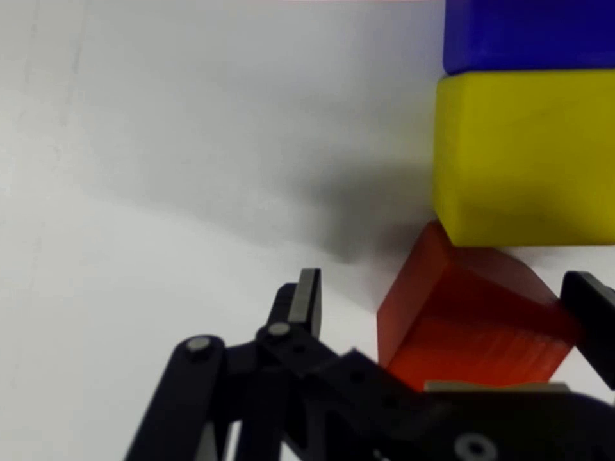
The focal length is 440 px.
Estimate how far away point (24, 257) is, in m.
0.19
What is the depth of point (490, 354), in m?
0.14
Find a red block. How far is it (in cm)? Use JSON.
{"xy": [478, 327], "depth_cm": 13.7}
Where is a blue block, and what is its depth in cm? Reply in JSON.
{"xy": [506, 34], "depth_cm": 11.4}
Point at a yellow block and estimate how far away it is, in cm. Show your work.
Location: (537, 130)
Endpoints: (540, 71), (543, 245)
Span in pixels = sqrt((543 - 540)**2 + (245 - 71)**2) = 174 px
Actual span ~ 4.9 cm
Distance from the camera = focal length * actual span / span in pixels = 440 * 4.9 / 174 = 12.4 cm
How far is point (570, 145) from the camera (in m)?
0.12
